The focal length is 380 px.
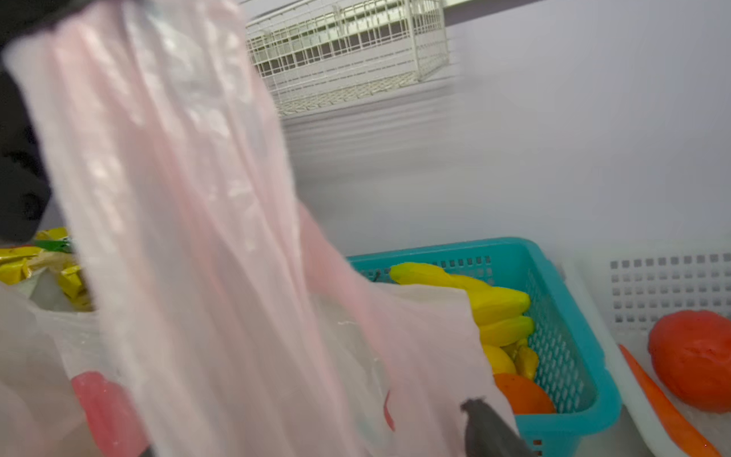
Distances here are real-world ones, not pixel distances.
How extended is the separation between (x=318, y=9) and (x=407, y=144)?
7.75 inches

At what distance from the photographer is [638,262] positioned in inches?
17.23

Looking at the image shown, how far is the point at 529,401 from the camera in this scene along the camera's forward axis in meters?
0.33

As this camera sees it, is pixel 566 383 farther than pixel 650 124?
No

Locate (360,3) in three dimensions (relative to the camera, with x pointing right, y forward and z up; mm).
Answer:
(-7, 429, 243)

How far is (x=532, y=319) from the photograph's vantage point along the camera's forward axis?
1.362ft

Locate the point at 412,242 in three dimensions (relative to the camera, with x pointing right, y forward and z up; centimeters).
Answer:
(6.5, 57.2, -1.8)

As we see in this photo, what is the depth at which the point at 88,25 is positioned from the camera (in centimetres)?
5.8

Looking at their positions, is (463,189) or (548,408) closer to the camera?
(548,408)

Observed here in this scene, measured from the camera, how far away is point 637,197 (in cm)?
45.8

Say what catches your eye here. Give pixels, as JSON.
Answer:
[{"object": "taut handle strip", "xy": [204, 229]}]

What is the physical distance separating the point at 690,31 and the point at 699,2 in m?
0.02

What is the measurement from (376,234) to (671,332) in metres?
0.34

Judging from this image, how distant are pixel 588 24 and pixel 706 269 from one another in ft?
0.84

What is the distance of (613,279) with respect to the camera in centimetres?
44.5

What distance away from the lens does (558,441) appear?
0.28 m

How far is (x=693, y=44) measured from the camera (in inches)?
15.34

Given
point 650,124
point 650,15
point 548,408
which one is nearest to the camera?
point 548,408
